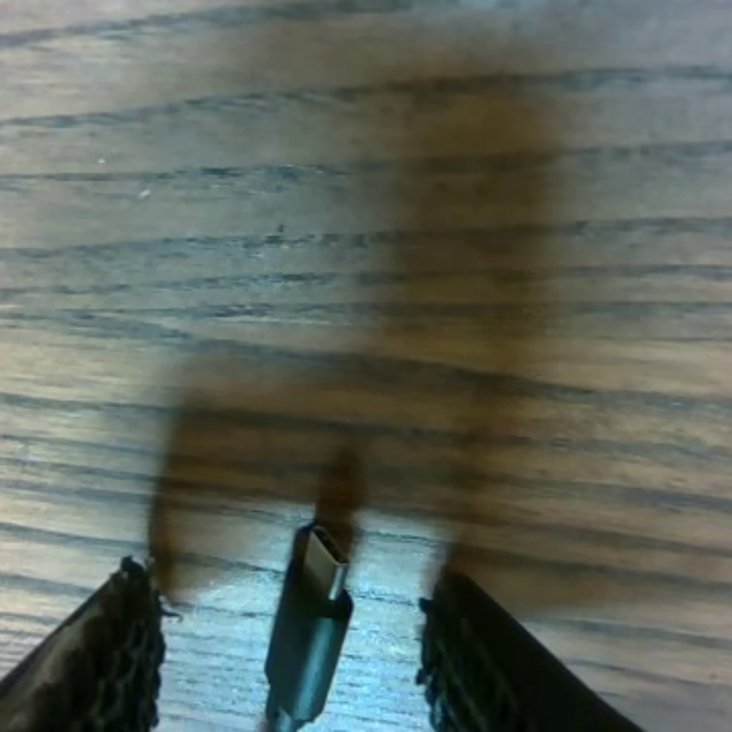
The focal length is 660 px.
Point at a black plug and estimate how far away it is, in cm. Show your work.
Pixel: (312, 617)
Edges: (275, 624), (343, 640)
Span in pixels = √((343 − 275)² + (640 − 624)²) = 70 px
Physical span ≈ 1.0 cm
Distance = focal length × physical span / span in pixels = 660 × 1.0 / 70 = 9.4 cm
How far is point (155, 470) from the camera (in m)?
0.10
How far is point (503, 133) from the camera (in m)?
0.07
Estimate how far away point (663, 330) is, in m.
0.08
